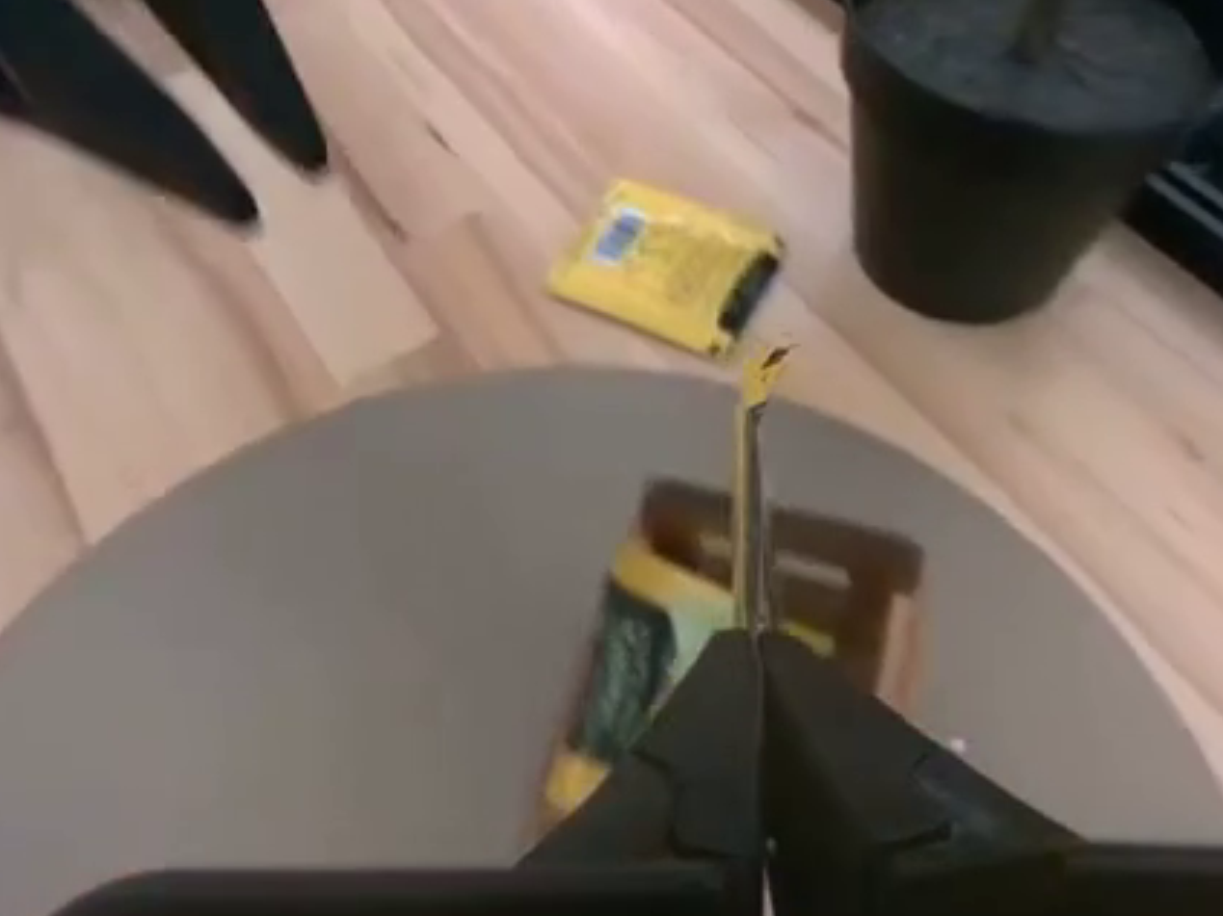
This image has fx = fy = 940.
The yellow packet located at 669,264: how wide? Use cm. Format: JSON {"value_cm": 7.3}
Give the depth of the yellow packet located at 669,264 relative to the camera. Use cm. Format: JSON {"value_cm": 35.3}
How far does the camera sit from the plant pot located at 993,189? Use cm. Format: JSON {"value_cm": 28.0}
